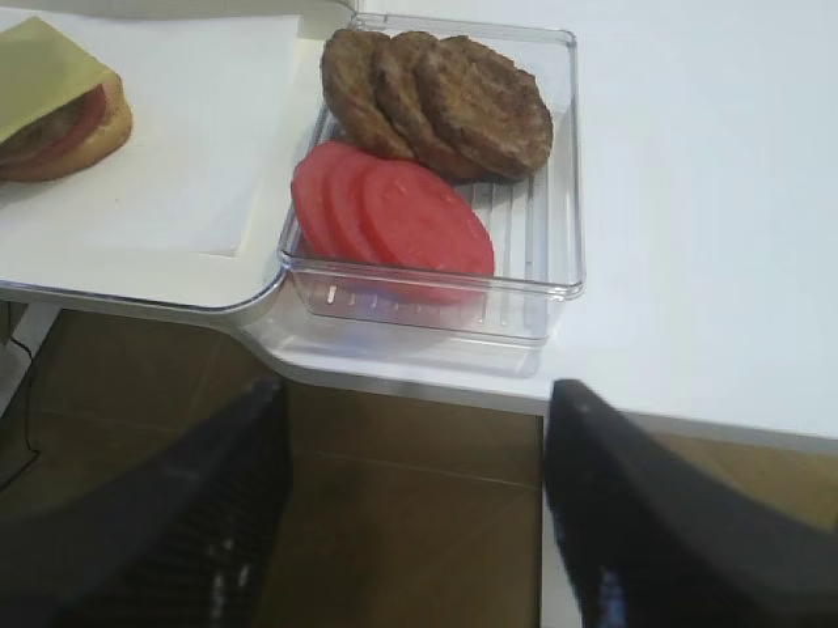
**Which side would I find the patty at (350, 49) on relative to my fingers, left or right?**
left

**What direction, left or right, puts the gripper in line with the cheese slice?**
left

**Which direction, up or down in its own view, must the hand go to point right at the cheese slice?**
up

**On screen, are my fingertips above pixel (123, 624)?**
yes

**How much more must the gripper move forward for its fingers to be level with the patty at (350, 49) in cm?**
25.0cm

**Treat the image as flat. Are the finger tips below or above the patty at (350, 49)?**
below

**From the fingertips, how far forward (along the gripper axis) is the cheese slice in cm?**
26.1cm

